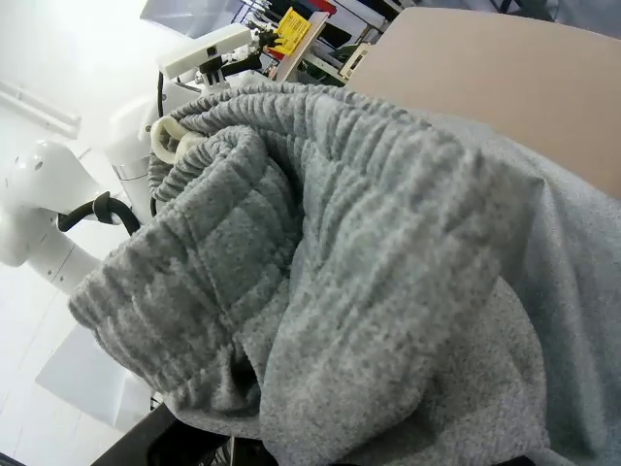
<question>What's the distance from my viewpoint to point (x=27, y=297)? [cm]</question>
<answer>~245.0 cm</answer>
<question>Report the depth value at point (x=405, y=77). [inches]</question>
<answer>~17.0 in</answer>
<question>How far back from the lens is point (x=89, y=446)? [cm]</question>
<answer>~202.1 cm</answer>
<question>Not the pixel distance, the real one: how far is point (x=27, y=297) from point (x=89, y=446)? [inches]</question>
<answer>~57.2 in</answer>
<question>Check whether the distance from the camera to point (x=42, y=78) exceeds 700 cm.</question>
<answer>nope</answer>
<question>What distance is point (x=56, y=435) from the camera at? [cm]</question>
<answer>~188.0 cm</answer>
